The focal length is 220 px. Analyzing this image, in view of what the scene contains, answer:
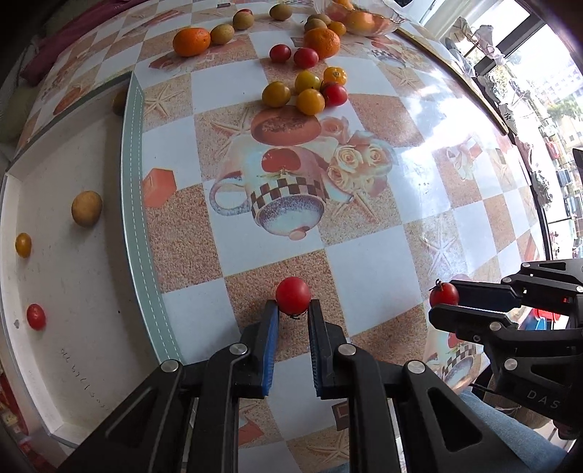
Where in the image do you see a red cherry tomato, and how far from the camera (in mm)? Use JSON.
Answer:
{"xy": [293, 295], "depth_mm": 114}

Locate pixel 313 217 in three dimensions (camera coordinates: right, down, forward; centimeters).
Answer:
(1.3, -1.9, 14.5)

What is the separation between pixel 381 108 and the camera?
0.17 metres

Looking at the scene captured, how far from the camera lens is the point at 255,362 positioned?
7.4 centimetres

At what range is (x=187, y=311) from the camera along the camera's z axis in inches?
4.94

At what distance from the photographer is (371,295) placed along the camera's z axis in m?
0.14

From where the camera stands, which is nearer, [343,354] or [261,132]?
[343,354]

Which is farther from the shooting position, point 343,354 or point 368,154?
point 368,154

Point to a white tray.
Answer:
(91, 291)

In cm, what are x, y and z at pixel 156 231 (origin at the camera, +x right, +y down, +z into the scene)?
(-9.0, -1.0, 12.8)

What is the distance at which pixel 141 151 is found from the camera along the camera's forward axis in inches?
5.17

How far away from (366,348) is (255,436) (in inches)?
4.07

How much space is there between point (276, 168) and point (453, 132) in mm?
214

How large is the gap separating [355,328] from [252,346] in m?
0.08

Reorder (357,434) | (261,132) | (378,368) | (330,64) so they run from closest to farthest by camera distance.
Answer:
1. (357,434)
2. (378,368)
3. (261,132)
4. (330,64)

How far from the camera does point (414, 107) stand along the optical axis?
17.8cm

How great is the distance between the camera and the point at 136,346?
4.36 inches

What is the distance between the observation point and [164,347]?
10.7 cm

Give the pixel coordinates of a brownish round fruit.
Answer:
(87, 208)

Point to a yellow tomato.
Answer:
(23,245)

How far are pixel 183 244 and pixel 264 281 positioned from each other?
57 millimetres
